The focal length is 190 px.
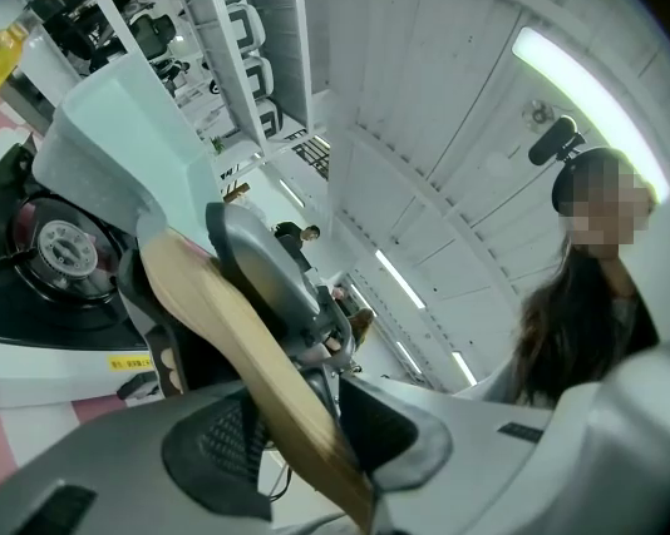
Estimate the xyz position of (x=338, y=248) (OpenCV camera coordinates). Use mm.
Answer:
(81, -462, 4642)

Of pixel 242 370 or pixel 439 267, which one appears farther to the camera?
pixel 439 267

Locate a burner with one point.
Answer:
(64, 251)

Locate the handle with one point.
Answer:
[246, 352]

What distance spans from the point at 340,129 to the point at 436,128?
127.9 centimetres

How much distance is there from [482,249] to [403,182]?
1.167m

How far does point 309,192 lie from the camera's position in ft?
14.479

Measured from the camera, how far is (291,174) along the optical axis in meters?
4.523

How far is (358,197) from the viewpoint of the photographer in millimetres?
3366

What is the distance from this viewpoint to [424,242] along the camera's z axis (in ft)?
8.775

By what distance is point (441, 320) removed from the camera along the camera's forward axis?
3.421 meters

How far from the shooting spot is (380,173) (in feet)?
8.304

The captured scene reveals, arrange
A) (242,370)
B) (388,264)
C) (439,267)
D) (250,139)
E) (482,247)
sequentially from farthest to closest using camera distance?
(388,264), (439,267), (482,247), (250,139), (242,370)

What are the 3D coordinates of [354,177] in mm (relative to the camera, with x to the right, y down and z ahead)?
(345, -1514, 3067)

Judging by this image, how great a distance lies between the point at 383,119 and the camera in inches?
75.40

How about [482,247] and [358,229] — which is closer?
[482,247]

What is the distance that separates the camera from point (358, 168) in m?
2.850

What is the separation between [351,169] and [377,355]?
407.4 centimetres

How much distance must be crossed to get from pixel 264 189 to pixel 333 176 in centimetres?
216.1
